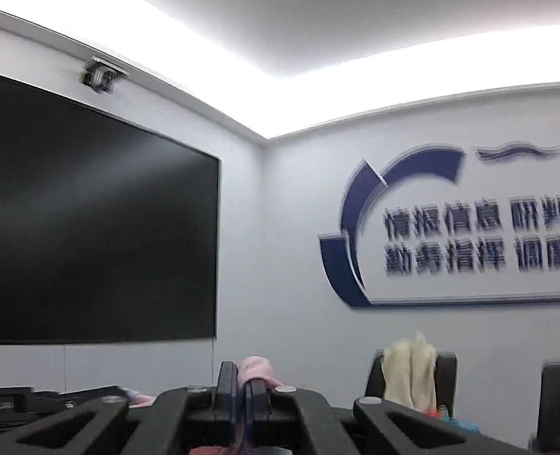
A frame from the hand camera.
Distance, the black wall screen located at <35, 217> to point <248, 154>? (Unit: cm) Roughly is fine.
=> About 198 centimetres
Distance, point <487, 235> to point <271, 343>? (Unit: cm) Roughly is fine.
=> About 192 centimetres
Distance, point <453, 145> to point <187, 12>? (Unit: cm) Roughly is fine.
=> About 202 centimetres
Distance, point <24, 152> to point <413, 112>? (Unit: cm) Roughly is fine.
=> About 268 centimetres
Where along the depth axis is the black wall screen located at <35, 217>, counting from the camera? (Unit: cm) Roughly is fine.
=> About 174 centimetres
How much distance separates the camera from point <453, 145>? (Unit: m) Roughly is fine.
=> About 2.62 metres
